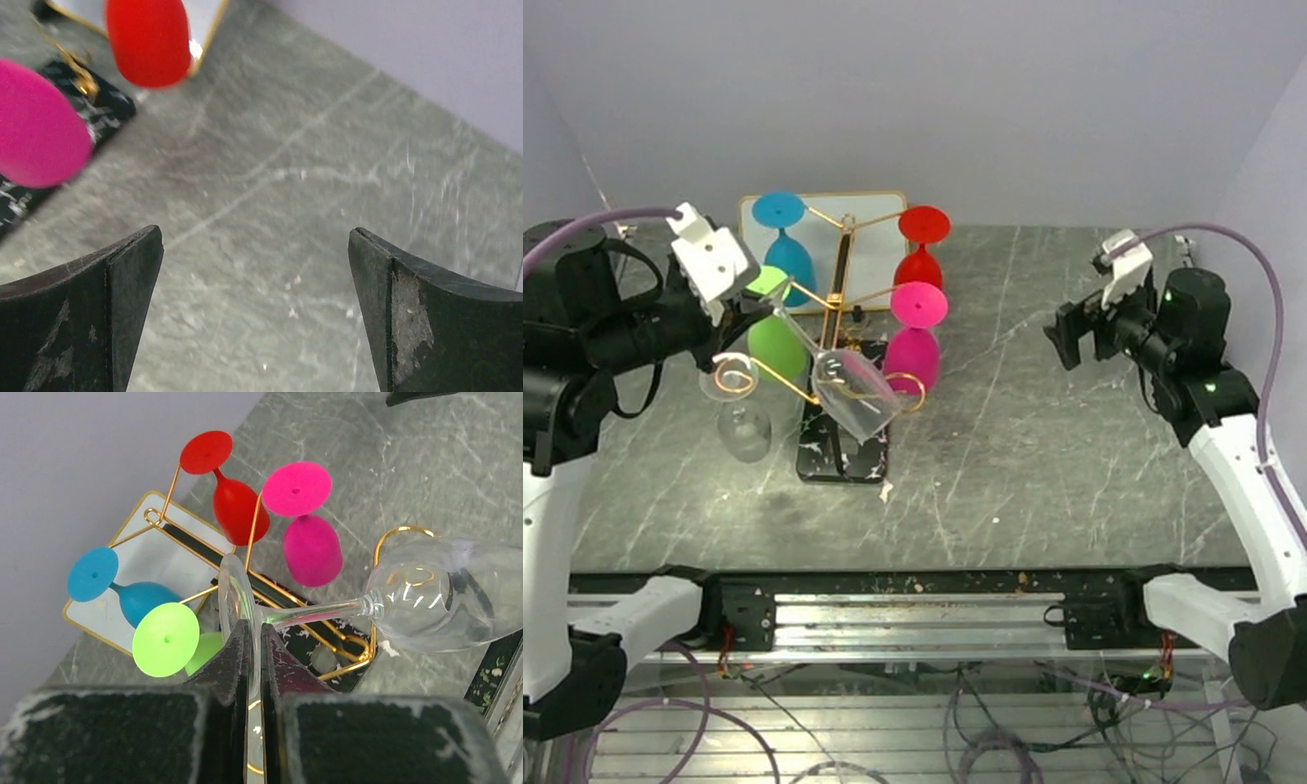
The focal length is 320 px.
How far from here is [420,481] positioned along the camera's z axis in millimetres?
621

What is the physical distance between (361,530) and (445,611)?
48.6 cm

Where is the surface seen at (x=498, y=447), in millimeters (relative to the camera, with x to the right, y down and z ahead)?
(450, -271, 600)

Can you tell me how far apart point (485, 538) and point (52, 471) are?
75.1 centimetres

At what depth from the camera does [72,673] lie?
2.276ft

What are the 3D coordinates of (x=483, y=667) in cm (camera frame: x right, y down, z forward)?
(33.6, 11.7, 47.6)

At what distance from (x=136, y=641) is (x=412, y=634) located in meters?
0.26

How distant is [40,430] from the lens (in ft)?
1.65

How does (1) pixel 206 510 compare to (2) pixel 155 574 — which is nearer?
(2) pixel 155 574

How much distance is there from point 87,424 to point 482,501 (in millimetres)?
714

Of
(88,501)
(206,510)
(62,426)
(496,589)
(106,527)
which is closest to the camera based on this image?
(496,589)

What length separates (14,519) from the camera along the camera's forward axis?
529 mm

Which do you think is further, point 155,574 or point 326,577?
point 155,574

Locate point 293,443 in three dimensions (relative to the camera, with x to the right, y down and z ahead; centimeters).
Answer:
(7.9, -34.9, 76.0)

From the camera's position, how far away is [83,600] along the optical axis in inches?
14.51

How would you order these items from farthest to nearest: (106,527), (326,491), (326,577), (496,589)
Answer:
1. (106,527)
2. (326,577)
3. (326,491)
4. (496,589)

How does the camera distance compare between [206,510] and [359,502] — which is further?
[206,510]

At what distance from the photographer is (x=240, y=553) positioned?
68.0 centimetres

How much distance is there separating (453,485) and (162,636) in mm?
591

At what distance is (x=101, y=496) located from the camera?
631 mm

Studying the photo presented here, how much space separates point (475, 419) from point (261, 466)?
1.484 feet

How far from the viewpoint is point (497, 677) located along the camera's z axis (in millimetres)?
467

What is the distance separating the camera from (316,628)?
0.977 feet
